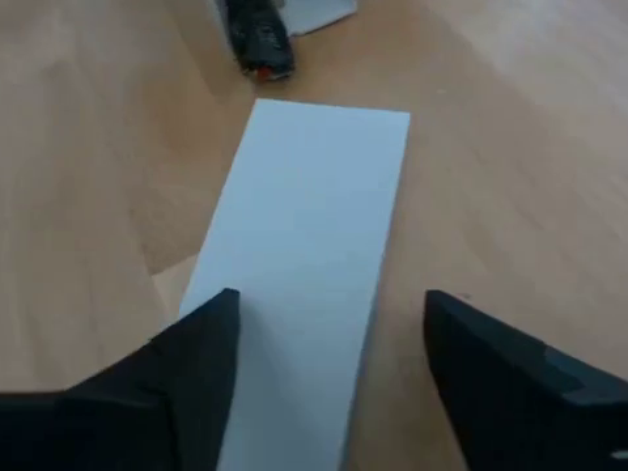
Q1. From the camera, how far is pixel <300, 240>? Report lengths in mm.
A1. around 114 millimetres

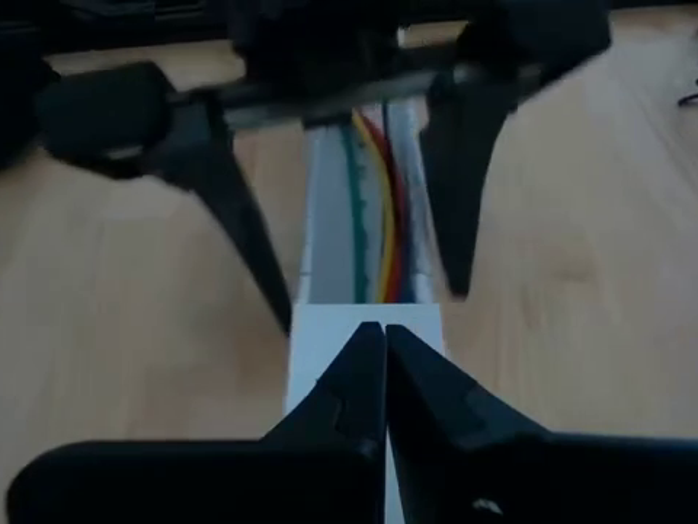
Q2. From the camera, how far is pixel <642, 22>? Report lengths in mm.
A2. around 381 millimetres

